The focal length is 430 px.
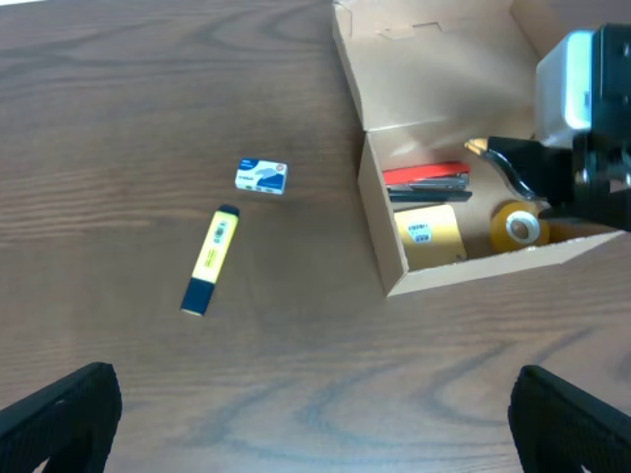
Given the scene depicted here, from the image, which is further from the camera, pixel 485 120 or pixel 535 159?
pixel 485 120

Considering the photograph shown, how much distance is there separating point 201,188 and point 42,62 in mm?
282

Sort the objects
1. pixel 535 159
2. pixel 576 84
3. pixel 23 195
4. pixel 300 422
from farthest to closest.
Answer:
pixel 23 195 > pixel 300 422 > pixel 535 159 > pixel 576 84

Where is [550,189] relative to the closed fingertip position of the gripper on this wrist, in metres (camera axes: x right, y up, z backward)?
(0.147, 0.063, -0.170)

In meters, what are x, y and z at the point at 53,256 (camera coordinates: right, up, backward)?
(-0.279, -0.022, -0.448)

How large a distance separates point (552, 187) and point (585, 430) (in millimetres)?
228

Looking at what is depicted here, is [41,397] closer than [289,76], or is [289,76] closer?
[41,397]

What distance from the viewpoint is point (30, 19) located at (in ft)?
1.82

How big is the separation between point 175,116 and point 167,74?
6.4 cm

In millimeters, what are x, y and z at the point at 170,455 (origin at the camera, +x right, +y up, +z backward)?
(-133, -200, -386)

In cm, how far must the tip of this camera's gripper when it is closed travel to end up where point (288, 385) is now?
33.0

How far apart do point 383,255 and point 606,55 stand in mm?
270

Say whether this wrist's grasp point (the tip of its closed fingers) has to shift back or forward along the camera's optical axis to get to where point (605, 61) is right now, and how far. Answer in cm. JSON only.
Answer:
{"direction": "forward", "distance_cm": 6.8}

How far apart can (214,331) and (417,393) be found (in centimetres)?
20.4

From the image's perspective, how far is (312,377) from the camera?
0.41 m

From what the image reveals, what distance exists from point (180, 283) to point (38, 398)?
0.38m

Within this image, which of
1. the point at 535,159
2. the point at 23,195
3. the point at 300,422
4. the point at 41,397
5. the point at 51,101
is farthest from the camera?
the point at 51,101

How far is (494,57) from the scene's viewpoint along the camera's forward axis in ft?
1.37

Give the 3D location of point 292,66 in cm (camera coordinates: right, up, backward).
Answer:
(-2.9, 21.2, -52.9)

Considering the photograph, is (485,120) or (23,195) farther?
(23,195)

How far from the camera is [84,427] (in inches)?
3.33

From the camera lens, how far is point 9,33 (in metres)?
0.55

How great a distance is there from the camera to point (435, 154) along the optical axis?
0.45 meters

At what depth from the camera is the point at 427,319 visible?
1.402ft

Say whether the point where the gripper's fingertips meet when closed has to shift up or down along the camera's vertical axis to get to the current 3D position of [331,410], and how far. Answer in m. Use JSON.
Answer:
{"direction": "down", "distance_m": 0.129}

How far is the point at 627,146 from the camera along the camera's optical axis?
15.8cm

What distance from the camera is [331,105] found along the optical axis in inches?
20.08
